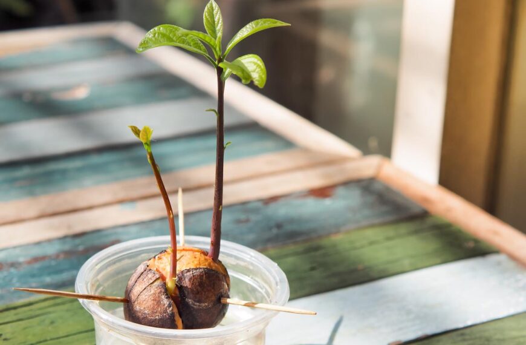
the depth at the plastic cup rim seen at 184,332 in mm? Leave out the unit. 438
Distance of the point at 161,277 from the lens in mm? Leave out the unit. 459
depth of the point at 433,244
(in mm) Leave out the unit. 637
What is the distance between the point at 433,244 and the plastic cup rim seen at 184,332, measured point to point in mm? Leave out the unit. 241
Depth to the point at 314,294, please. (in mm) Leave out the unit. 577
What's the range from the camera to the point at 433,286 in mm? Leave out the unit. 588
